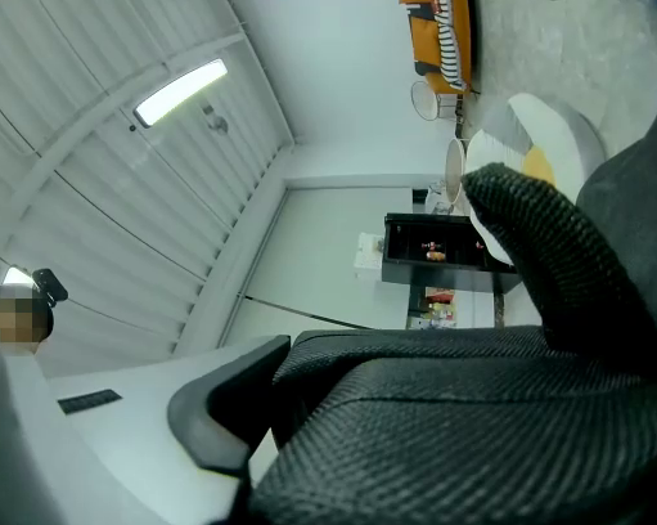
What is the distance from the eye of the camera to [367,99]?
7.413 ft

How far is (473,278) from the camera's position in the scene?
4.109ft

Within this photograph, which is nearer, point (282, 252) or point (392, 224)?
point (392, 224)

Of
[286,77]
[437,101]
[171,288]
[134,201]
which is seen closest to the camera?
[134,201]

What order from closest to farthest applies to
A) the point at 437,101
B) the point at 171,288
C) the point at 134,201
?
1. the point at 134,201
2. the point at 171,288
3. the point at 437,101

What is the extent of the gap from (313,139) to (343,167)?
3.790 ft

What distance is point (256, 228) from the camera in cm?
235.5

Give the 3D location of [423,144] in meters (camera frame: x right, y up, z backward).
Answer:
(1.398, 1.602, -2.357)

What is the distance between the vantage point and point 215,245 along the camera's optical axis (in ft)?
6.884

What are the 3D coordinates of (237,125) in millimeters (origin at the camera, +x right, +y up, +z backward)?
(-1176, 1828, -2010)

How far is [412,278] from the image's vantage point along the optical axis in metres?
1.476

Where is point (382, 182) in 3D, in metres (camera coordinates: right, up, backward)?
(0.728, 1.028, -2.388)

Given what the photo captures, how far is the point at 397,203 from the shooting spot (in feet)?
7.481

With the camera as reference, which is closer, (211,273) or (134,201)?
(134,201)

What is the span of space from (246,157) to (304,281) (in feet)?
6.252

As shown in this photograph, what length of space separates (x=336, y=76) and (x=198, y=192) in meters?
2.442

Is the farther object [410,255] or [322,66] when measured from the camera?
[322,66]

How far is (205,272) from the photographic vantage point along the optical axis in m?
2.000

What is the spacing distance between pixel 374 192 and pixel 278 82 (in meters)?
2.262

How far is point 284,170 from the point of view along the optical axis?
2830mm

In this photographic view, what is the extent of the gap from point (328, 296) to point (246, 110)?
2.746 meters

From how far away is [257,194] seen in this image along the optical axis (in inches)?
101.08

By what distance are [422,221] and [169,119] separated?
2.468 meters
